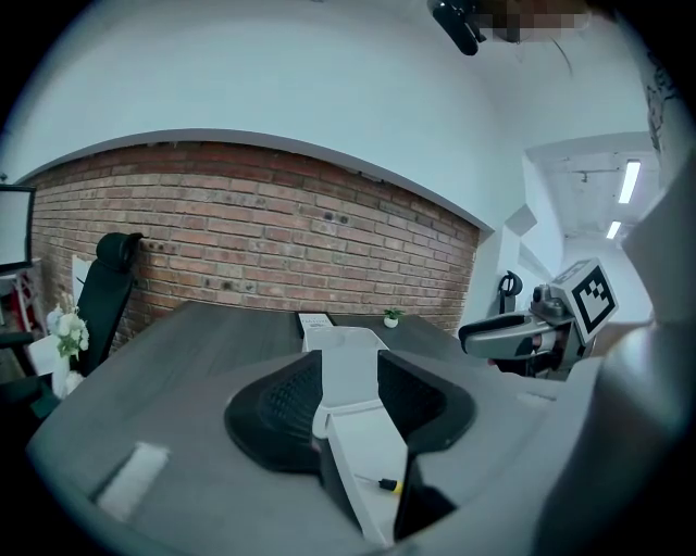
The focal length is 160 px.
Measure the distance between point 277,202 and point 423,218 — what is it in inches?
28.81

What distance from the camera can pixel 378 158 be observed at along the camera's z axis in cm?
55.9

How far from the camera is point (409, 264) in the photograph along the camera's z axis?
33.51 inches

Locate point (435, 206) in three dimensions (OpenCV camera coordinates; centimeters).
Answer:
(50.0, -38.9, 84.9)

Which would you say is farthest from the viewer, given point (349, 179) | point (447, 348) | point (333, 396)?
point (349, 179)

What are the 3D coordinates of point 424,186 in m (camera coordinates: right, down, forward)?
(0.337, -0.393, 0.646)

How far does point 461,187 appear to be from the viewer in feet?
2.371

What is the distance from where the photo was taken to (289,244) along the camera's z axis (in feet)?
2.104

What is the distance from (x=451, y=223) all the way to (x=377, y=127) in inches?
27.85

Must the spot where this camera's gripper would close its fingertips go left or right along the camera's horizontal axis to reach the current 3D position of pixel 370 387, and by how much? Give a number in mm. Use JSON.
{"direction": "right", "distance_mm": 28}

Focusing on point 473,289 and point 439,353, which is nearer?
point 439,353

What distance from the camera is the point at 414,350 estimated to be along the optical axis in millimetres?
531

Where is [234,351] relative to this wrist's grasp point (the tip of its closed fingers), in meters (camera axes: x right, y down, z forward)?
(-0.308, 0.150, 0.248)

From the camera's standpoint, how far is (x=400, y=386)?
68 millimetres

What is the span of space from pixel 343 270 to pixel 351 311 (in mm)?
204

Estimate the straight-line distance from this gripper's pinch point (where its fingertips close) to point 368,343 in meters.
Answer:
0.316

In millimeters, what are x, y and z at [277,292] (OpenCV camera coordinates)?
(-298, 78, 657)

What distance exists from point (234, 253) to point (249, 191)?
0.253 metres

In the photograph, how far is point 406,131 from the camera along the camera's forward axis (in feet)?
1.872

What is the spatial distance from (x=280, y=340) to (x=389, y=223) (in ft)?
2.246

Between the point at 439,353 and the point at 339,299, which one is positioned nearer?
the point at 439,353

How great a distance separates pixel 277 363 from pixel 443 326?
4.090 feet

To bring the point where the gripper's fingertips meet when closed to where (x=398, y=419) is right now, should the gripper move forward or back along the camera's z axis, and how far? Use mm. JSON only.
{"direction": "back", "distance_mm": 44}

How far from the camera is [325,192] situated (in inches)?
25.54

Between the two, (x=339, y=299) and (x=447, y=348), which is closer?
(x=447, y=348)

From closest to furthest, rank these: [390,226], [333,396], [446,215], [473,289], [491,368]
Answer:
[333,396], [491,368], [390,226], [446,215], [473,289]

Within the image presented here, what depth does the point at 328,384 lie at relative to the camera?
9.48 inches
